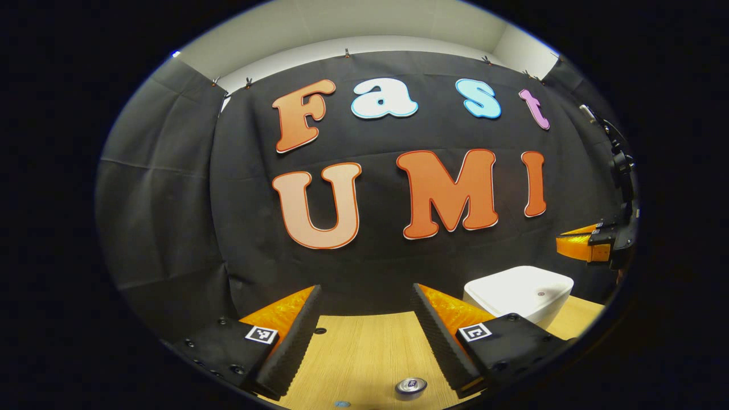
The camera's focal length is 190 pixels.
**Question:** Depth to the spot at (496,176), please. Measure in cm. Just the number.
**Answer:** 48.9

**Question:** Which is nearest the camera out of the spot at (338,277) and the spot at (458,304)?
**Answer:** spot at (458,304)

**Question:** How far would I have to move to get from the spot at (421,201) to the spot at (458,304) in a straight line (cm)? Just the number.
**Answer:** 46.9

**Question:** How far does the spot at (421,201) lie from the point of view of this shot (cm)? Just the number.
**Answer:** 54.2

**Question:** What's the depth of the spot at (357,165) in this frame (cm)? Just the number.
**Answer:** 55.6

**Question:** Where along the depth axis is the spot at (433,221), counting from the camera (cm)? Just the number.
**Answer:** 54.5

